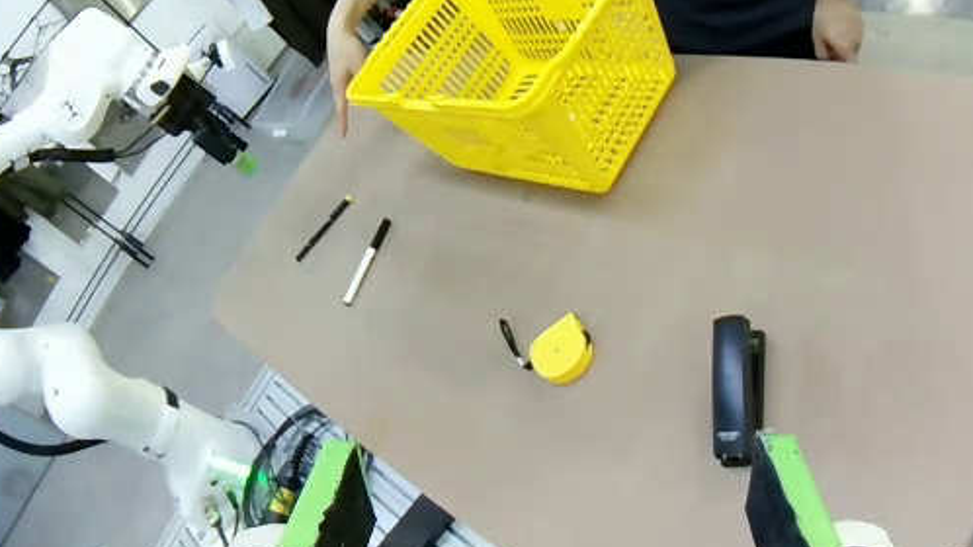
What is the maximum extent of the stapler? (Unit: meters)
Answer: 0.120 m.
